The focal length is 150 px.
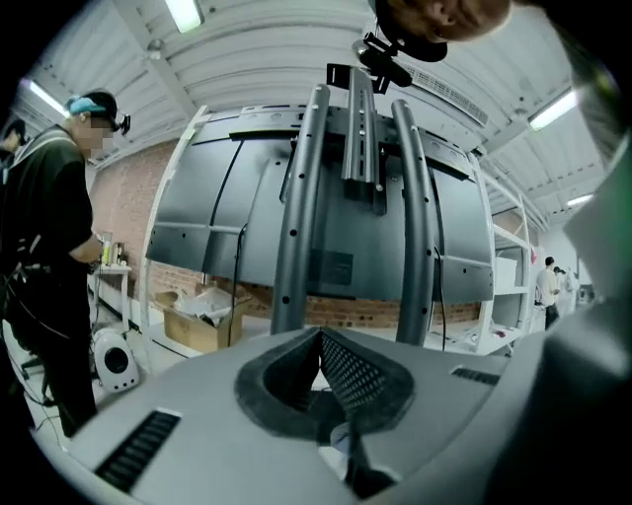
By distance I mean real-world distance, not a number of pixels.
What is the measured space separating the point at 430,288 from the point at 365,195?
8.88 inches

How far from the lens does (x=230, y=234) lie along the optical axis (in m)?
0.319

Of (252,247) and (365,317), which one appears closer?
(252,247)

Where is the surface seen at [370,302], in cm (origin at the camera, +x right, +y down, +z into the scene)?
(47.4, 42.0, 122.6)

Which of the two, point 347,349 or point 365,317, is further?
point 365,317

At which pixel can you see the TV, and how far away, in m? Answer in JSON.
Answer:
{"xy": [346, 248], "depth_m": 0.289}

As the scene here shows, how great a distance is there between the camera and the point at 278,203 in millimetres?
307

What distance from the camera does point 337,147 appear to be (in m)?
0.311

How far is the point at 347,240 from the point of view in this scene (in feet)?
0.958

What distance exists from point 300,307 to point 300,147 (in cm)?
25.9

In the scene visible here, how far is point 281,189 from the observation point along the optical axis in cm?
31.2

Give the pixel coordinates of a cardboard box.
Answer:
(202,319)

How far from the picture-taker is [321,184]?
0.314 m

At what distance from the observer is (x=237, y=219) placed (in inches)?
13.20

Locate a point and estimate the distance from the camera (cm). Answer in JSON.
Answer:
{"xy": [321, 338], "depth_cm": 10.4}

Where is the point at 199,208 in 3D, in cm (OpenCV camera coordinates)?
(-32.2, -12.7, 34.3)

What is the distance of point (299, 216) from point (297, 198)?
0.028 metres

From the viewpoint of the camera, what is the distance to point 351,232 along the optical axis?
0.295 meters

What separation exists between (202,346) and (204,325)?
0.372 ft

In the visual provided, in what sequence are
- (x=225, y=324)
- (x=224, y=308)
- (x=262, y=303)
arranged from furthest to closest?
1. (x=262, y=303)
2. (x=224, y=308)
3. (x=225, y=324)
